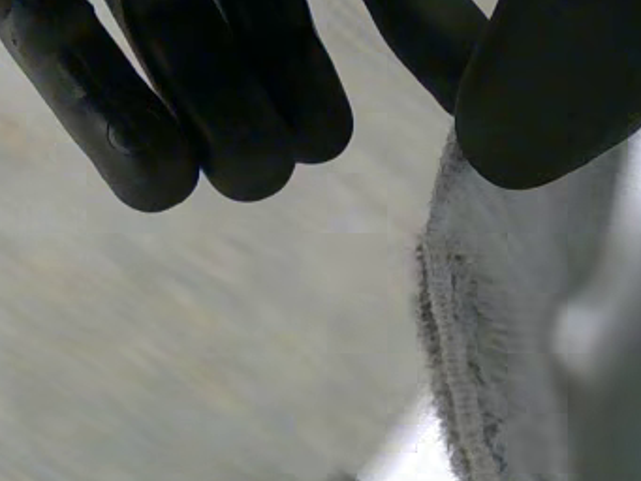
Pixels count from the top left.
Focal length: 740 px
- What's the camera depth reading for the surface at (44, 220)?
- 569 mm.
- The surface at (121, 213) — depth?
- 580 mm.
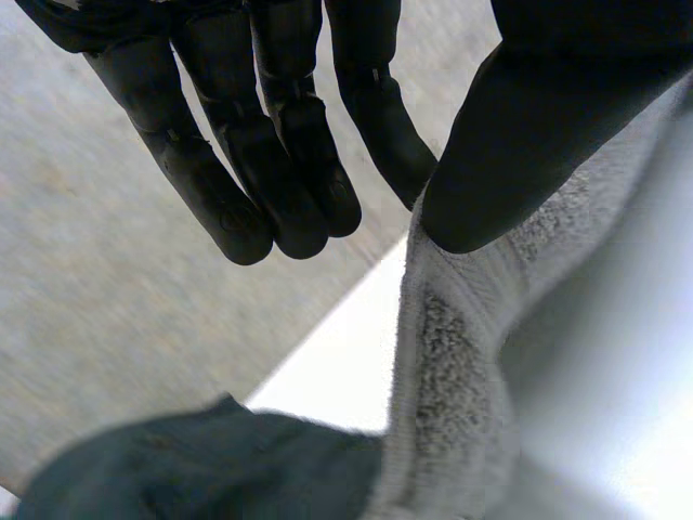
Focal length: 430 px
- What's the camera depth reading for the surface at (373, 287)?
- 671 mm.
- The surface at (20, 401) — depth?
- 541 mm.
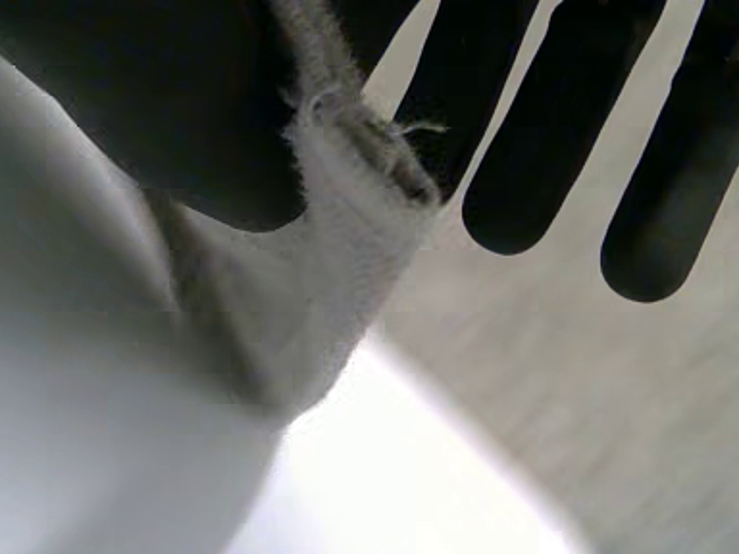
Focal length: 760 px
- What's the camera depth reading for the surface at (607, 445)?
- 591 mm.
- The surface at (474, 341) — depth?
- 601 mm.
